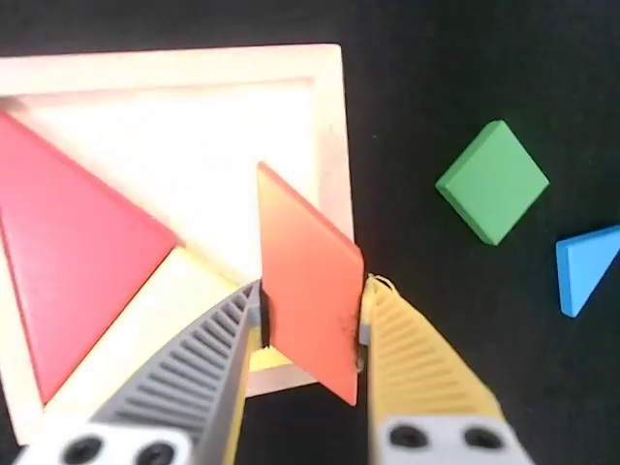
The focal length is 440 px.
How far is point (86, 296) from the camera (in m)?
0.146
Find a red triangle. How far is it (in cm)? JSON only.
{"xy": [69, 242], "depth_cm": 14.2}
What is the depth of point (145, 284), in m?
0.151
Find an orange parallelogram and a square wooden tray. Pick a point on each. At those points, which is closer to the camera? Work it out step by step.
Orange parallelogram: at (306, 254), depth: about 12.7 cm
Square wooden tray: at (330, 126), depth: about 15.9 cm
Comparison: 12.7 < 15.9
Closer: orange parallelogram
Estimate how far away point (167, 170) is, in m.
0.150
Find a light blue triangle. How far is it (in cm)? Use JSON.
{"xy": [581, 267], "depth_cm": 19.2}
